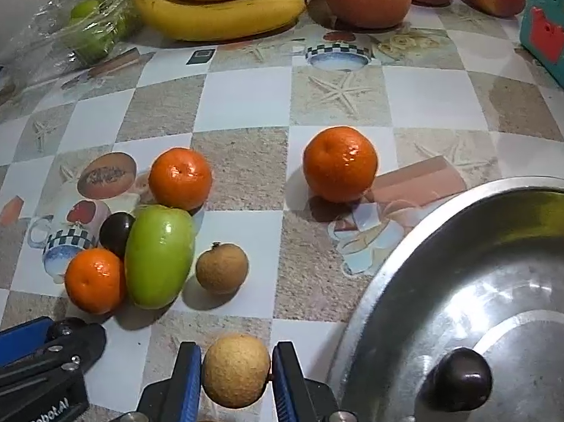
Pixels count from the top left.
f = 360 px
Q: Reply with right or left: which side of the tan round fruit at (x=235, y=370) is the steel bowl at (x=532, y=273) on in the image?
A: Right
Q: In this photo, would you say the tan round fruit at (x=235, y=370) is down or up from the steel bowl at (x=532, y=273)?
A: Down
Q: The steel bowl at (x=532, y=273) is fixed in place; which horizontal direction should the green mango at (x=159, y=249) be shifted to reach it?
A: Right
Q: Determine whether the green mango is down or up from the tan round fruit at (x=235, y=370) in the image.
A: Up
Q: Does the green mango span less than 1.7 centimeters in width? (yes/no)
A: No
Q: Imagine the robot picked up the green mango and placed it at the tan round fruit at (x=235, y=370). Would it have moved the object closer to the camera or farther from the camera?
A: Closer
